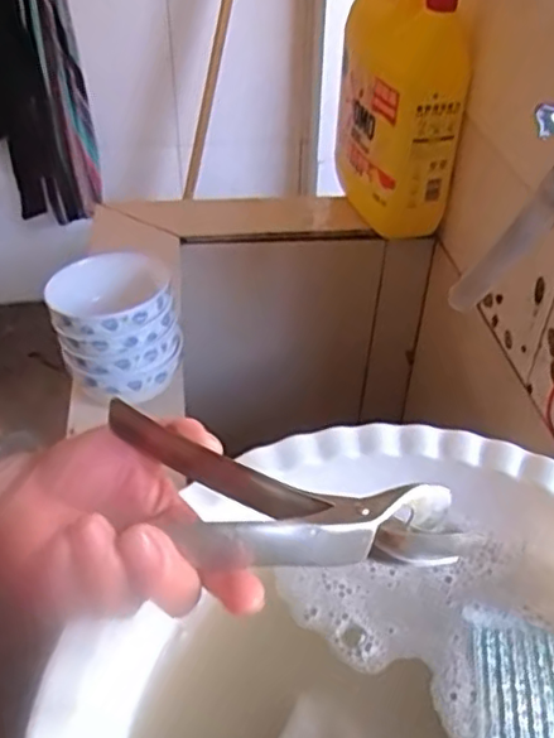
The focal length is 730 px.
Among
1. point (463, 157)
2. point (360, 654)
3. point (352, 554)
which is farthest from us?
point (463, 157)

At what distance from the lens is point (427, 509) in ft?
1.081

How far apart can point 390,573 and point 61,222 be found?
150.4 cm

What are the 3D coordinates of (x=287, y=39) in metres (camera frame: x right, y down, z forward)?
(0.023, -0.733, 1.612)

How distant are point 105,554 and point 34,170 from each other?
5.263 feet

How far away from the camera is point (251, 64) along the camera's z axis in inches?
67.66

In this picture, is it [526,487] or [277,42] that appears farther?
[277,42]

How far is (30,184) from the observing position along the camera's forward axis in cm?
173.3

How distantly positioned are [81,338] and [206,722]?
0.312 m

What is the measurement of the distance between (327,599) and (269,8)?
4.863 ft

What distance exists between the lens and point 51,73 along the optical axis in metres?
1.571

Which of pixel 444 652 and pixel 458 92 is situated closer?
pixel 444 652

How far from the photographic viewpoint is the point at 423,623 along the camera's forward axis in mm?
459

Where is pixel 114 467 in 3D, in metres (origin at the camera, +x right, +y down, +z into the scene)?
(-0.075, 0.045, 0.346)

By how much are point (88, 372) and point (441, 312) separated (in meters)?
0.557

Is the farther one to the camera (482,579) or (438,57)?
(438,57)

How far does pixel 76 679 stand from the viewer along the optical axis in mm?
373

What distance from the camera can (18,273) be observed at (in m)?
1.891

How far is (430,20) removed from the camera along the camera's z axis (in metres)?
0.761

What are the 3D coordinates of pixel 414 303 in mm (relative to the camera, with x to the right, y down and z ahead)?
(197, -94, 1040)

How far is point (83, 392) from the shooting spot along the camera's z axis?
2.251 feet

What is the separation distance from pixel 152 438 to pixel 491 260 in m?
0.346

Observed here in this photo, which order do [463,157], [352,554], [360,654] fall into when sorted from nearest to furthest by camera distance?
1. [352,554]
2. [360,654]
3. [463,157]
